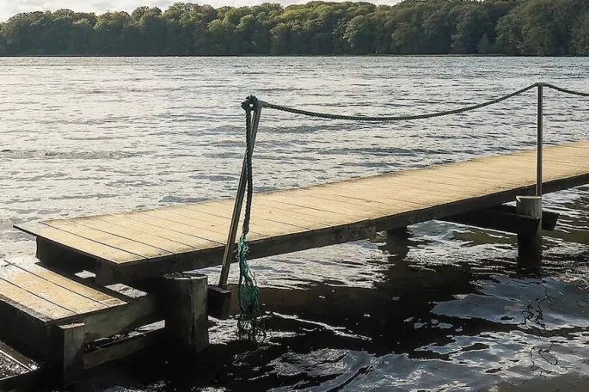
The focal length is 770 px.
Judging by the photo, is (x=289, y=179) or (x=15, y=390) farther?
(x=289, y=179)

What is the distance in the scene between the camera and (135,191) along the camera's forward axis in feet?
52.4

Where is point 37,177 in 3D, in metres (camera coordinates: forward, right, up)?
(18.17, -5.85, 0.47)

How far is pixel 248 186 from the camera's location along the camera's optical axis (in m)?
7.02

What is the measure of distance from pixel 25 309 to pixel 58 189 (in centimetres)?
1052

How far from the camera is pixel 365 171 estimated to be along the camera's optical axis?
18015mm

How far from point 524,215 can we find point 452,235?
2394 mm

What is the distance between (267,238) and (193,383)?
1.58m

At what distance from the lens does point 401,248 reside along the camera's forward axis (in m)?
10.8

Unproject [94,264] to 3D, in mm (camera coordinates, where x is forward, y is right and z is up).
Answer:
(7016, -1745, -581)

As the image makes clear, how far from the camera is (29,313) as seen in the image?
631cm

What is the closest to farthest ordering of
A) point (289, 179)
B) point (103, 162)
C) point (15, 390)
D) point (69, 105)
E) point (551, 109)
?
point (15, 390), point (289, 179), point (103, 162), point (551, 109), point (69, 105)

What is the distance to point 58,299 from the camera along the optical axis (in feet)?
21.5

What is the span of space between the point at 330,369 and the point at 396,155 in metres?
14.1

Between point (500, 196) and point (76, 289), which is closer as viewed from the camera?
point (76, 289)

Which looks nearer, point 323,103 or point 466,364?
point 466,364

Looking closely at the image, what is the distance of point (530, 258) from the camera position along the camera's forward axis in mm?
9789

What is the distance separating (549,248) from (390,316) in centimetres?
390

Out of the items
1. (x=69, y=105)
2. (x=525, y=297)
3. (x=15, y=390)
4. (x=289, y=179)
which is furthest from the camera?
(x=69, y=105)

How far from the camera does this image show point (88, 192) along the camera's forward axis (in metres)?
16.0

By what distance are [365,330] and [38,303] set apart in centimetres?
312

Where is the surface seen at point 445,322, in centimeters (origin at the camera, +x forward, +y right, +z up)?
(806, 157, -129)

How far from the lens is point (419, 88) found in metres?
57.1
